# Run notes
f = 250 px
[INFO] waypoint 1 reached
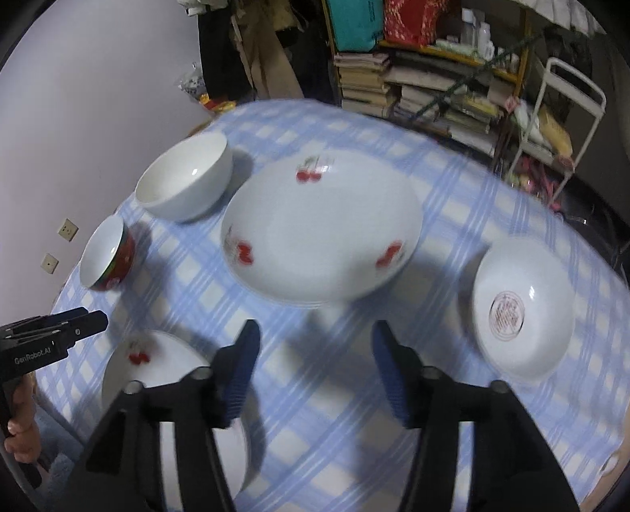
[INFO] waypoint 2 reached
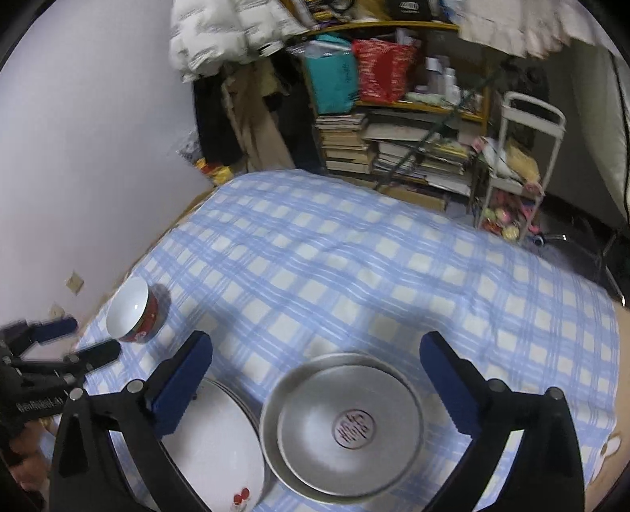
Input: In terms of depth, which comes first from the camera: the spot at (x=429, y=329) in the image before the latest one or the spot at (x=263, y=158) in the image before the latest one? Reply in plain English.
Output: The spot at (x=429, y=329) in the image before the latest one, it seems.
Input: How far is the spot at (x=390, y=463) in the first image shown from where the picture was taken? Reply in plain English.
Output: Close to 0.136 m.
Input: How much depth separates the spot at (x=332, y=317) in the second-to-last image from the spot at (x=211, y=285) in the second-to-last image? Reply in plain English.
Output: Close to 0.035 m.
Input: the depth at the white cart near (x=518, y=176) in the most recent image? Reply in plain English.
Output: Around 0.524 m.
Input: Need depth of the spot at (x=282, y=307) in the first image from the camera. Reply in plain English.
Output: 0.211 m or so.
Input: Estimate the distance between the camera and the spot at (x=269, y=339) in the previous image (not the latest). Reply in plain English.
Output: I'd estimate 0.200 m.
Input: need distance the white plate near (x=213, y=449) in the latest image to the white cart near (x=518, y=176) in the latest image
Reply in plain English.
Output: That's roughly 0.912 m.
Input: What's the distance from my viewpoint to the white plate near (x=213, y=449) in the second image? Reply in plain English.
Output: Roughly 0.193 m.
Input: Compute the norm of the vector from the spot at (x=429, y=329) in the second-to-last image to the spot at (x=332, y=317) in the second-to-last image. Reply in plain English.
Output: 0.082 m or so.
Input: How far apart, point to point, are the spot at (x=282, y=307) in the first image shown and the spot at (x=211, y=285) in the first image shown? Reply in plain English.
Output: They're about 0.082 m apart.
